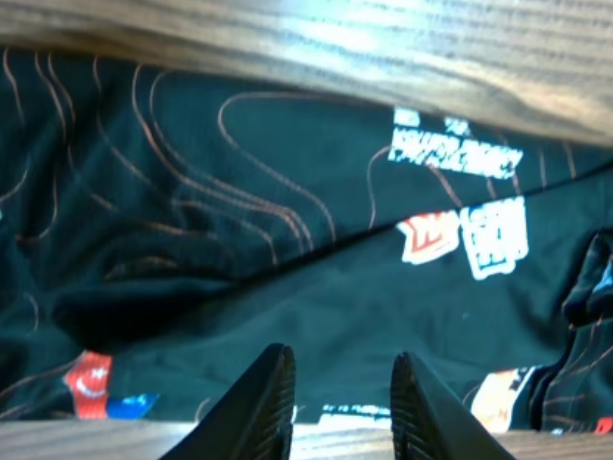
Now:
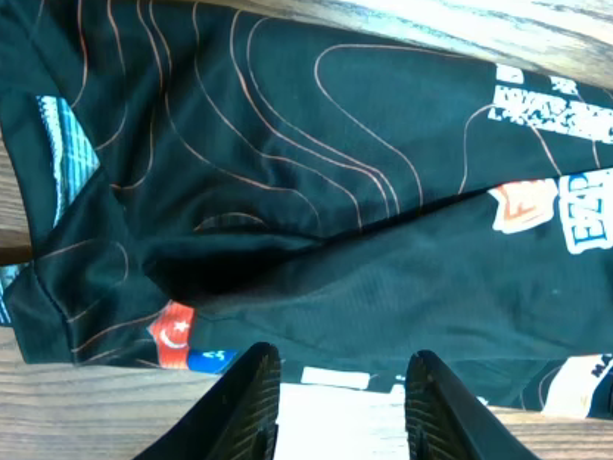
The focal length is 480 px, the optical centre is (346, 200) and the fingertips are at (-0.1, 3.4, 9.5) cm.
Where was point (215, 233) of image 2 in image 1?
[127, 279]
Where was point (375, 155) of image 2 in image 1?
[285, 196]
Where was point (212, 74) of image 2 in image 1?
[116, 125]
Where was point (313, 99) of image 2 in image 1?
[219, 146]
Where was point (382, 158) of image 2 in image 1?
[292, 199]
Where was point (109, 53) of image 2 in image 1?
[7, 106]
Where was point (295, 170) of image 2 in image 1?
[207, 214]
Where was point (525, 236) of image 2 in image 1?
[433, 265]
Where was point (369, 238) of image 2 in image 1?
[284, 275]
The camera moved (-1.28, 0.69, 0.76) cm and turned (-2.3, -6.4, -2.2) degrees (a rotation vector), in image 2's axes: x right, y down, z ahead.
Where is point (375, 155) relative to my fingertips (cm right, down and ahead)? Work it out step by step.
Same point in image 1: (285, 196)
Lens distortion: small
Without the rotation = (285, 196) rotated by (2.3, 6.4, 2.2) degrees = (339, 176)
Parallax in x = 339 − 375 = -36 px
Pixels from centre = 339 − 346 = -7 px
Depth = (focal length × move right − pixels from centre × move ahead) / parallax = (480 × (-1.28) − (-7) × 0.76) / (-36) = (-614.4 − (-5.32)) / (-36) = -609.08 / (-36) = 16.9 cm
Right of the camera = (x − centre x) × depth / focal length = (375 − 346) × 16.9 / 480 = 1.0 cm
Down from the camera = (y − centre y) × depth / focal length = (155 − 200) × 16.9 / 480 = -1.6 cm
Offset = (right, down, depth) − fingertips = (1.0, -1.6, 16.9) − (-0.1, 3.4, 9.5) = (1.1, -5.0, 7.4) cm
Would the fingertips close on that exact spot? no
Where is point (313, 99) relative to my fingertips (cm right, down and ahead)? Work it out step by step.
Same point in image 1: (219, 146)
Lens distortion: small
Without the rotation = (219, 146) rotated by (2.3, 6.4, 2.2) degrees = (277, 124)
Parallax in x = 277 − 313 = -36 px
Pixels from centre = 277 − 346 = -69 px
Depth = (focal length × move right − pixels from centre × move ahead) / parallax = (480 × (-1.28) − (-69) × 0.76) / (-36) = (-614.4 − (-52.44)) / (-36) = -561.96 / (-36) = 15.6 cm
Right of the camera = (x − centre x) × depth / focal length = (313 − 346) × 15.6 / 480 = -1.1 cm
Down from the camera = (y − centre y) × depth / focal length = (99 − 200) × 15.6 / 480 = -3.3 cm
Offset = (right, down, depth) − fingertips = (-1.1, -3.3, 15.6) − (-0.1, 3.4, 9.5) = (-1.0, -6.7, 6.1) cm
Would the fingertips close on that exact spot? no
